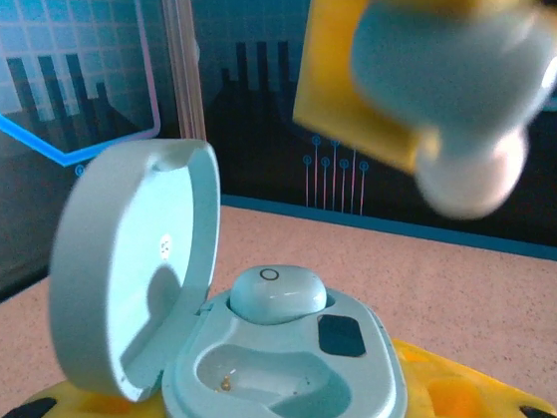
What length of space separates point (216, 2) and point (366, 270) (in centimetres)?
53.5

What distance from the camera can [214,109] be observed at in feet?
2.585

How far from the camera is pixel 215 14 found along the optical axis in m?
0.709

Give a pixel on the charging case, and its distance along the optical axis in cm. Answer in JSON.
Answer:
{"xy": [286, 386], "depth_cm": 6.2}

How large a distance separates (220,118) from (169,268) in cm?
73.8

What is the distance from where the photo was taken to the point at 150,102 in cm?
72.7

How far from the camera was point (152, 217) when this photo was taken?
71mm

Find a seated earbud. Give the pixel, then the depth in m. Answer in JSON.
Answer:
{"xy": [275, 292], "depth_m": 0.079}

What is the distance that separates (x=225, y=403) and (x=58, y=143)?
63.0 centimetres

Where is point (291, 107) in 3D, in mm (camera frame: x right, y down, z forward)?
(24, -185, 714)

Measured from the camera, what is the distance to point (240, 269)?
560 mm

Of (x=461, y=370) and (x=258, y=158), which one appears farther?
(x=258, y=158)

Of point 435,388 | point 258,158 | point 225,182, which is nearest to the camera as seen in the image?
point 435,388

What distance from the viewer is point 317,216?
2.413ft

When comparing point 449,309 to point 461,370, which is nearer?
point 461,370

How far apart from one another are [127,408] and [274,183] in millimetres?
741

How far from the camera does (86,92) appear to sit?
0.609 metres

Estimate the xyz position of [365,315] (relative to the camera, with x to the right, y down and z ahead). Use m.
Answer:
(0.018, 0.022, 0.080)

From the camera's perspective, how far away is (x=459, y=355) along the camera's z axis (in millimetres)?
391
